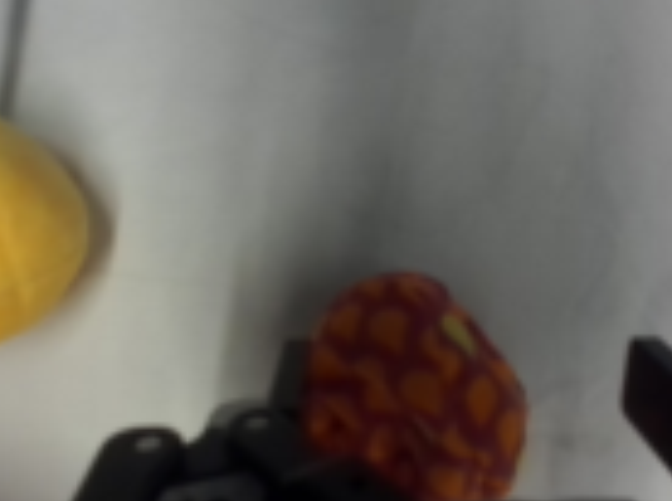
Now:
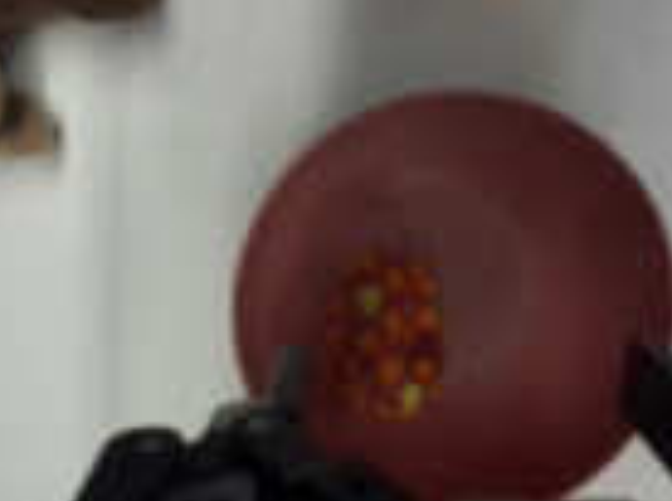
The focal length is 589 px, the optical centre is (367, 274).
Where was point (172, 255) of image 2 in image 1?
out of view
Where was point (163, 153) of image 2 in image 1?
out of view
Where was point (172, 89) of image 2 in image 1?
out of view
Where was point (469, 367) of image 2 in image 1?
out of view
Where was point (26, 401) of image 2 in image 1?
out of view
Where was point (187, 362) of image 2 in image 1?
out of view
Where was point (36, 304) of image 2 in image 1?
out of view
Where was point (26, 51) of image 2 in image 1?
out of view
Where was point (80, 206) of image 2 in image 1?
out of view
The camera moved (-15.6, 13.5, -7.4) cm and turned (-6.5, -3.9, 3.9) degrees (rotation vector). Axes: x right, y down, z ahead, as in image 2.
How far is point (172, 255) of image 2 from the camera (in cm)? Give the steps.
In image 1: out of view, so can't triangulate
Depth ≈ 29.1 cm
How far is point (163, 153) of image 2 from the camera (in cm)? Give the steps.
In image 1: out of view, so can't triangulate
Depth ≈ 28.3 cm
